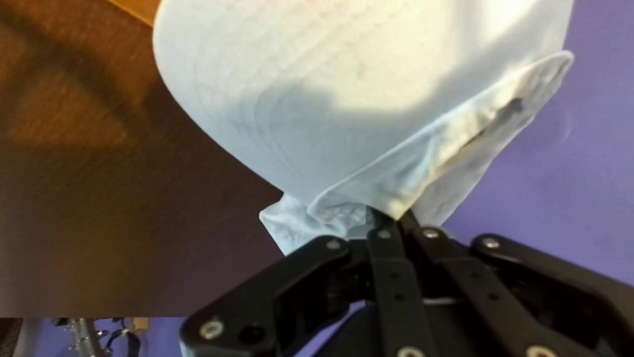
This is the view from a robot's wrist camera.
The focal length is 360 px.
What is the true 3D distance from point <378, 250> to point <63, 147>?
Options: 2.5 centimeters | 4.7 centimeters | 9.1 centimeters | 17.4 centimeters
17.4 centimeters
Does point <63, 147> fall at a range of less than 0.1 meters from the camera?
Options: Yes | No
No
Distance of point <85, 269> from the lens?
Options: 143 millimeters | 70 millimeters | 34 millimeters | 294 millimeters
294 millimeters
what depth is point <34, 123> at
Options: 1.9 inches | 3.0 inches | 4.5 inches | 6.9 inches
6.9 inches
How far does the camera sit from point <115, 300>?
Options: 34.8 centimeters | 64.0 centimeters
34.8 centimeters
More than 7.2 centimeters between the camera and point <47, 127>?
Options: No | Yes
Yes
